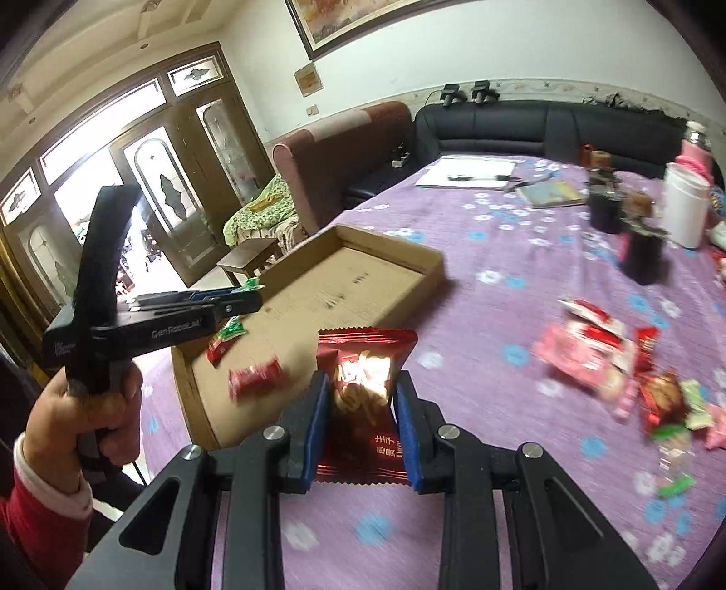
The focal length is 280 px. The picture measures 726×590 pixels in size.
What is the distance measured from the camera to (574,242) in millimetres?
271

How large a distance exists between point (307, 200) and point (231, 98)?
8.146ft

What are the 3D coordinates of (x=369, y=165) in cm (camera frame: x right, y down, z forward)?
(4.2, -81.9, 149.3)

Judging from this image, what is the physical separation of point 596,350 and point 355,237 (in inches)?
12.93

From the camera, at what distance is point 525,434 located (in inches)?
6.13

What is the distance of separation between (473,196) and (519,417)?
39.9cm

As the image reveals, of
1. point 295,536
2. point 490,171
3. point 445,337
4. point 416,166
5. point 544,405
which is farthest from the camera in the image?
point 416,166

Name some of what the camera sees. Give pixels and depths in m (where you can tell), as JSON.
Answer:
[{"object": "white container", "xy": [685, 209]}, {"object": "box", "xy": [431, 261], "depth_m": 0.293}, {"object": "purple flowered tablecloth", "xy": [499, 318], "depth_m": 0.239}, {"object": "dark red snack packet", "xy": [365, 359], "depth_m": 0.115}, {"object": "book", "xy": [551, 194], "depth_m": 0.362}, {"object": "black sofa", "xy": [522, 127], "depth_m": 0.992}]

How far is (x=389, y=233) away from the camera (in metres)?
0.414

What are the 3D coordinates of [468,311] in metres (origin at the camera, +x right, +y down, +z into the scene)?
(0.104, 0.006, 0.258)

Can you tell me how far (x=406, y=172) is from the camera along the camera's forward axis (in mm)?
1410

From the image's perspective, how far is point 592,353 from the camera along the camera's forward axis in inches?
6.13

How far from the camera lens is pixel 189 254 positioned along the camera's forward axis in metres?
2.671

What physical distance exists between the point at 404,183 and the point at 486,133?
3.318 feet

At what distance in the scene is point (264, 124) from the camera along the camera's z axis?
105.11 inches

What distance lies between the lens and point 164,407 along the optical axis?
0.884 ft

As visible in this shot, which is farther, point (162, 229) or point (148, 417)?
point (162, 229)

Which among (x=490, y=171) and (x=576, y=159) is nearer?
(x=490, y=171)
